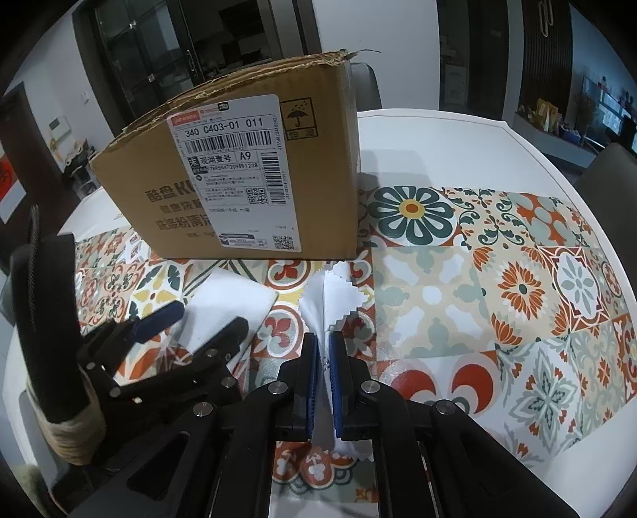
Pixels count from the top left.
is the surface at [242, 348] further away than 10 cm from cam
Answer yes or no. Yes.
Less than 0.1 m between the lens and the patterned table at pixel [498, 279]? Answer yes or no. No.
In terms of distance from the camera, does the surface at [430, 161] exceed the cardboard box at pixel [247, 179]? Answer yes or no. Yes.
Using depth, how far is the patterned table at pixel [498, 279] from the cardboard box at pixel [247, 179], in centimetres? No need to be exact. The patterned table at pixel [498, 279] and the cardboard box at pixel [247, 179] sit about 21 cm from each other.
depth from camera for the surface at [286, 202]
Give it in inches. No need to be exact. In camera coordinates, the surface at [286, 202] has a depth of 6 in.
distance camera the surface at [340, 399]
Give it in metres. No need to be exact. From the lens, the surface at [340, 399] is about 0.07 m away.
